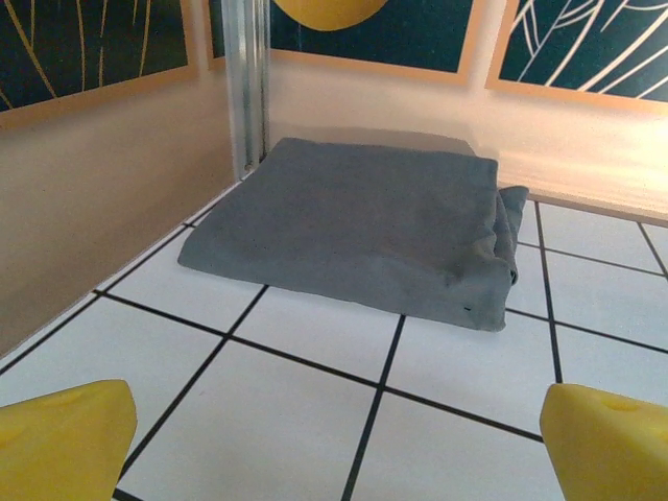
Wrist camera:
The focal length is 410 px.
How far is the point at 618,116 beyond the point at 17,38 as seen from the camera? Use centimetres. Number only.
14.1

How far is the point at 354,71 beyond the point at 344,271 as seen from the camera? Use centimetres. Number only.
18.1

How far is the point at 225,252 beyond the point at 20,385 as seen from the camera? Use centimetres. Number only.
7.9

How far from the camera would you say the point at 119,286 is? Use centimetres. Number only.
29.1

How much distance lies between the point at 225,252 and the point at 119,286, point to point? Use centimetres. Number only.
7.8

